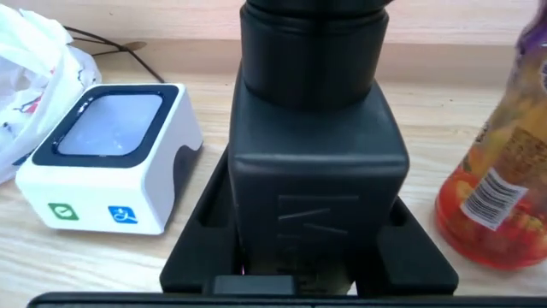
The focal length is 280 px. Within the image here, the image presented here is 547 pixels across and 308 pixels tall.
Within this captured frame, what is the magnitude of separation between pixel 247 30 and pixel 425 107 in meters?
0.311

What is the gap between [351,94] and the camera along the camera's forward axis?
6.5 centimetres

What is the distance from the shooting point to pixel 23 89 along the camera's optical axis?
40.5 centimetres

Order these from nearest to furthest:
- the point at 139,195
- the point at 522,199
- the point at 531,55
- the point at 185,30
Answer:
1. the point at 531,55
2. the point at 522,199
3. the point at 139,195
4. the point at 185,30

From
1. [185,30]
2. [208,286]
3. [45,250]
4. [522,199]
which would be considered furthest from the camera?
[185,30]

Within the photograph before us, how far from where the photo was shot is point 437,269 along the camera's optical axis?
6.9 cm

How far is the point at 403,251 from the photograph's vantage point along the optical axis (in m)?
0.075

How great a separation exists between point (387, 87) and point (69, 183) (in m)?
0.340

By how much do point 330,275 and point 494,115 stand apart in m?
0.131

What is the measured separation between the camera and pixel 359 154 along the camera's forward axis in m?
0.058

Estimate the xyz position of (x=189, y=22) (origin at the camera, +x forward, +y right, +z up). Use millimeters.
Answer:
(486, -146, 230)

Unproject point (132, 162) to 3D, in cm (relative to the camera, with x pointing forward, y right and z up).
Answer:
(18.2, -9.2, -0.6)

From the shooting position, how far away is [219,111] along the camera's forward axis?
1.089 ft

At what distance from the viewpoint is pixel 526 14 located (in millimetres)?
369

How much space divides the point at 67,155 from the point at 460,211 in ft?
0.871

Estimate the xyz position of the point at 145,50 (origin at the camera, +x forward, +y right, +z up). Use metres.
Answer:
(0.490, -0.225, 0.184)

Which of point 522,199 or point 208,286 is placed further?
point 522,199

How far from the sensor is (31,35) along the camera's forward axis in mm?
365

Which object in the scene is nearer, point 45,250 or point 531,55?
point 531,55

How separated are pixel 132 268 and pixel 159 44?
43.4 centimetres

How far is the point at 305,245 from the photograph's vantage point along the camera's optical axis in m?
0.074

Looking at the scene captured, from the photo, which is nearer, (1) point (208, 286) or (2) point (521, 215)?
(1) point (208, 286)

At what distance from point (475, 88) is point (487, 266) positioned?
239mm
